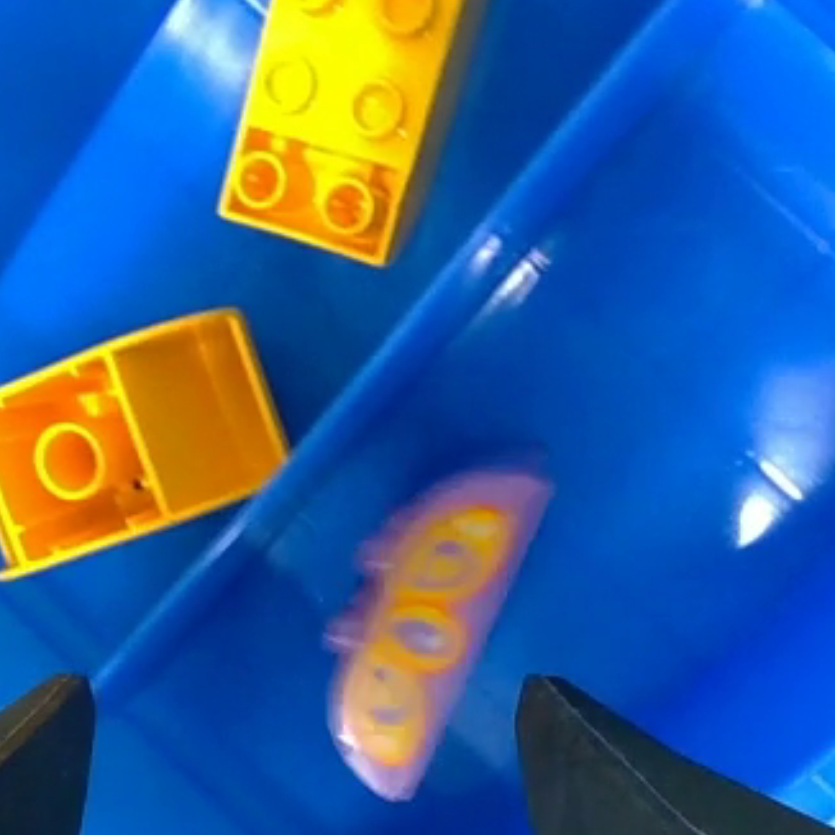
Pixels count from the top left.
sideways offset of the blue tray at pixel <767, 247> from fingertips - right 8.0 cm
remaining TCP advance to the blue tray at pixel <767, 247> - 7.0 cm
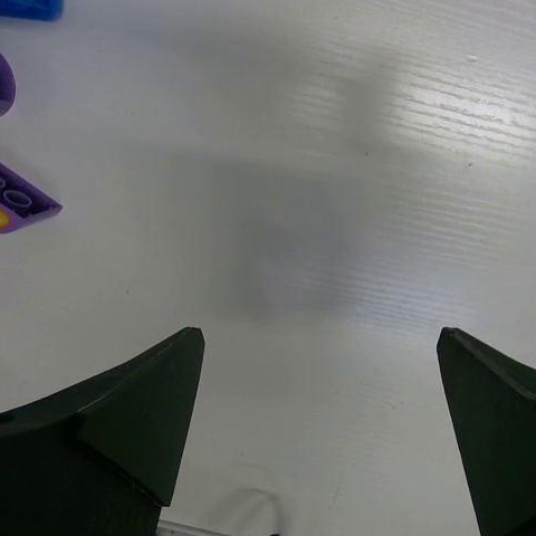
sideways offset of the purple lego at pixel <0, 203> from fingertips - left 16.1 cm
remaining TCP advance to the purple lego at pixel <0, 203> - 9.1 cm
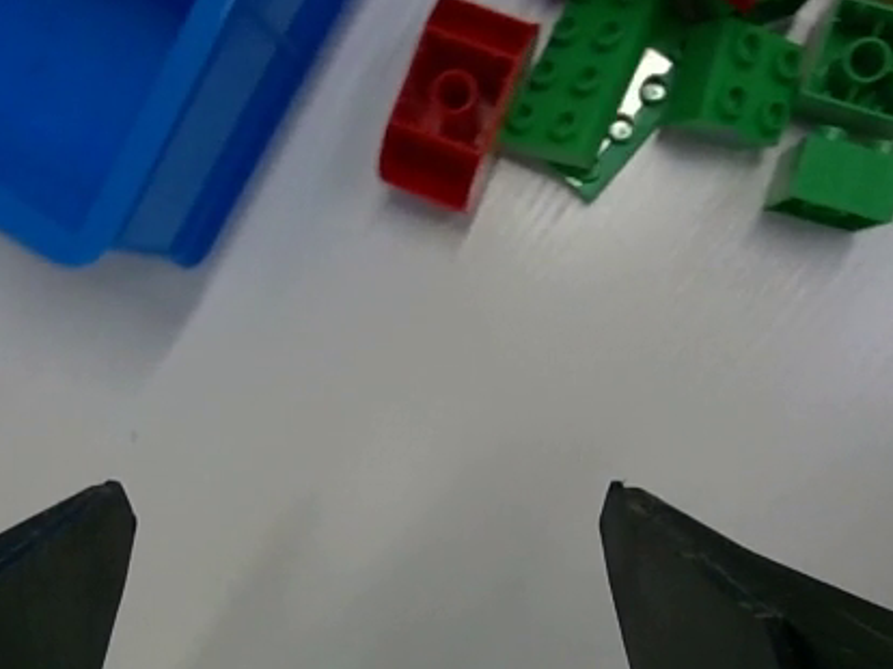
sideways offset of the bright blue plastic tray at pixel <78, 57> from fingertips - left 11.2 cm
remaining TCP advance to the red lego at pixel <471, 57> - 16.4 cm
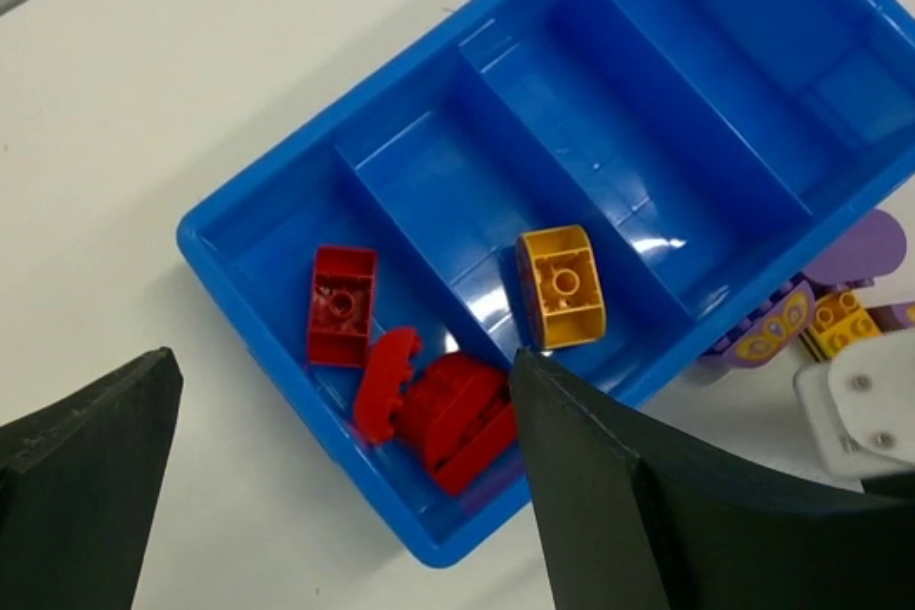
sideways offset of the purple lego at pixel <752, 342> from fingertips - right 20.7 cm
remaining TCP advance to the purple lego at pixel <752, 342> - 12.0 cm
